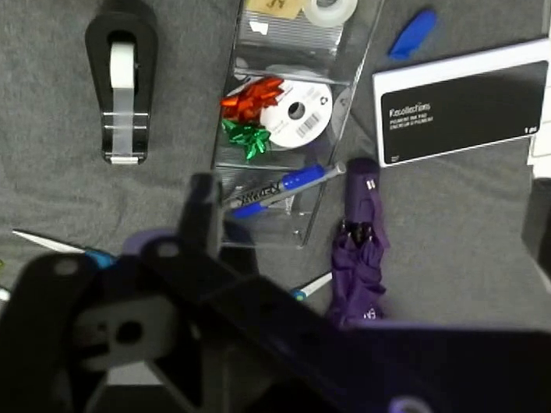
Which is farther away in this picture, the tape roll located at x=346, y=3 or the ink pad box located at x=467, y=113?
The ink pad box
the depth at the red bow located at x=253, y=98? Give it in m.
0.559 meters
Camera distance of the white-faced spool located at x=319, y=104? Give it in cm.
59.7 centimeters
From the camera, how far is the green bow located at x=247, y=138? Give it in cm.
58.8 centimeters
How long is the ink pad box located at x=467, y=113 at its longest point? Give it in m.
0.197 meters
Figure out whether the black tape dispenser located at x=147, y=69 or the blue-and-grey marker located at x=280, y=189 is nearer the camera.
The black tape dispenser
